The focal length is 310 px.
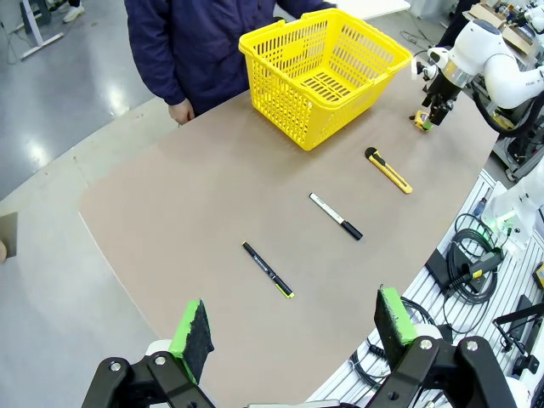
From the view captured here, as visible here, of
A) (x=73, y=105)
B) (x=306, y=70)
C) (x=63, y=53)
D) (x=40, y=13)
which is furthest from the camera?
(x=40, y=13)

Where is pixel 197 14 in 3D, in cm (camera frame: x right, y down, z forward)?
(-17.9, -47.1, 64.1)

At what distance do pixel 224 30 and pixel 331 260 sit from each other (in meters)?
0.630

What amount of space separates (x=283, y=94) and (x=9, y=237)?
173.2cm

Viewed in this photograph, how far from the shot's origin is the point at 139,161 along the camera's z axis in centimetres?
62.2

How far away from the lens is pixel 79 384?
1049 mm

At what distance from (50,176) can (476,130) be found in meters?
2.115

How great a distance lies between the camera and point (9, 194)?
142.6cm

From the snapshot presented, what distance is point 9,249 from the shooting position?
127.2cm

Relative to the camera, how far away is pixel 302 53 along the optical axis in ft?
2.355

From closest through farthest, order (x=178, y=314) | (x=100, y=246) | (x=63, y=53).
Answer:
(x=178, y=314), (x=100, y=246), (x=63, y=53)

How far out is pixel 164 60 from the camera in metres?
0.735

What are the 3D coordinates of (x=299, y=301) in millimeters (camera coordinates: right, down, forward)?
(52, 170, 531)

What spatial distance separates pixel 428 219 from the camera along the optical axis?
64.5 centimetres

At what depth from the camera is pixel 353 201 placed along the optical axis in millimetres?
641

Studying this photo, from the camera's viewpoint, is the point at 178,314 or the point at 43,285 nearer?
the point at 178,314

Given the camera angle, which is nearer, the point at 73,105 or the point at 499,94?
the point at 499,94

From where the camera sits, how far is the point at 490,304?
2.340ft

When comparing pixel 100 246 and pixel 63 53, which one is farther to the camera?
pixel 63 53

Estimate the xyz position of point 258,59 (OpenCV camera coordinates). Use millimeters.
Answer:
(-22, -278, 540)

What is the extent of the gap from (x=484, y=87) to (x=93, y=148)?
12.097ft

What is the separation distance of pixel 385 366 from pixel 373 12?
4.483 feet

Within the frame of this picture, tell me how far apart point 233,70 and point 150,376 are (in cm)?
86.0
